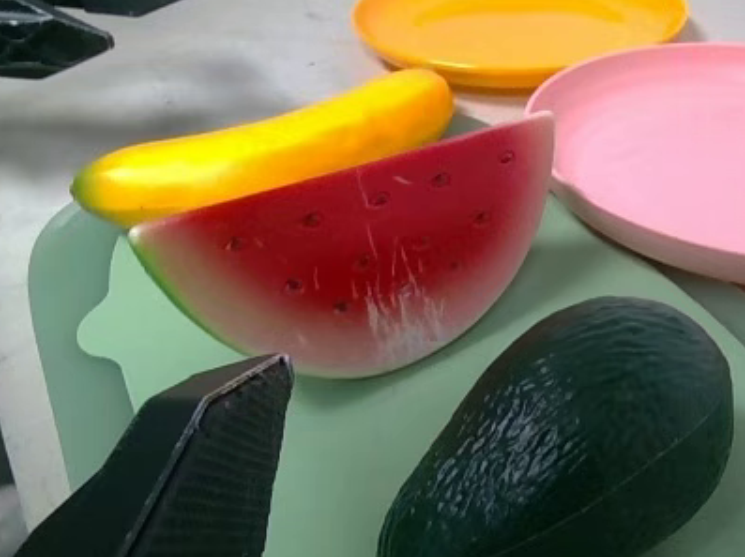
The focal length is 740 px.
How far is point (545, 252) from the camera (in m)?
0.260
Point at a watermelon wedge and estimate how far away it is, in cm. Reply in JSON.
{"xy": [351, 270], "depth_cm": 20.6}
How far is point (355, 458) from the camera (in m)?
0.193
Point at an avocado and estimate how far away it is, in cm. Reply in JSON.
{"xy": [588, 443], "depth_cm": 14.7}
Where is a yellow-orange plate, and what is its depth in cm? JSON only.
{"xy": [488, 21], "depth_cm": 45.3}
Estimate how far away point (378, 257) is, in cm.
20.9
